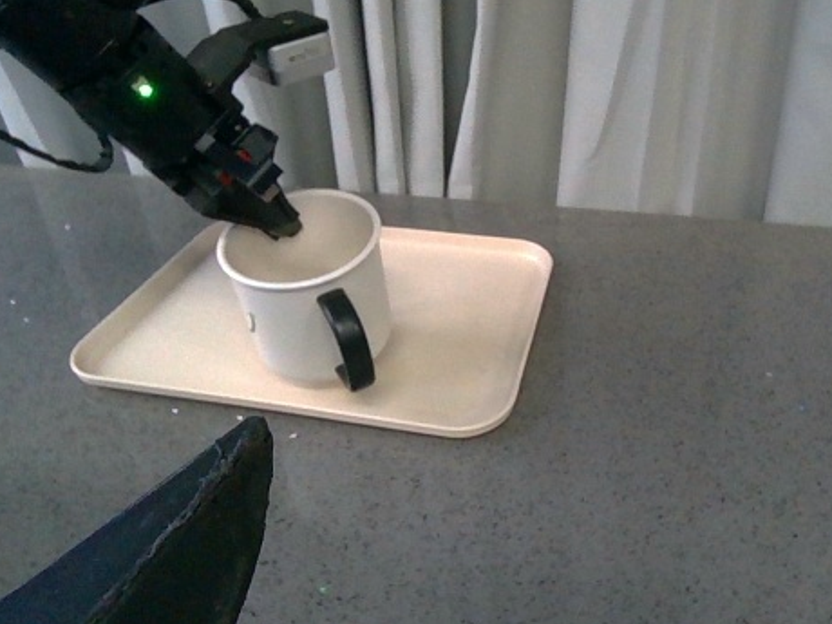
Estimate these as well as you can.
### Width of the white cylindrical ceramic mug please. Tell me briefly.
Somewhere near 8.8cm.

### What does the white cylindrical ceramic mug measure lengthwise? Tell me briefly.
Probably 12.6cm.

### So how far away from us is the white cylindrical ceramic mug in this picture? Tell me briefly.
Maybe 41.6cm.

